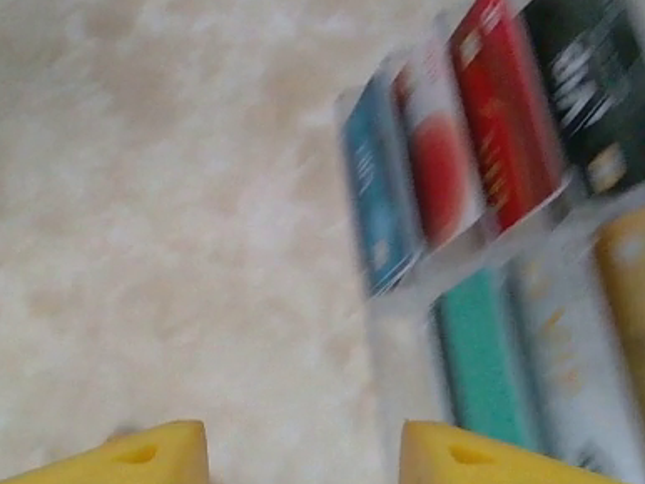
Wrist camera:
What depth does the camera see the point at column 12, row 242 at?
Answer: approx. 35.1 cm
At what distance from the camera does the point at column 627, row 327 appear?
Answer: approx. 19.7 cm
Of the point at column 55, row 97 and the point at column 345, row 184, which one is farther from the camera?
Answer: the point at column 55, row 97
The point at column 50, row 164 — depth?
Answer: approx. 36.3 cm
How far away from the viewer does the point at column 94, row 344 sit?
Answer: approx. 32.2 cm
Can you measure the point at column 12, row 242 to the point at column 94, row 344?
Answer: approx. 8.0 cm
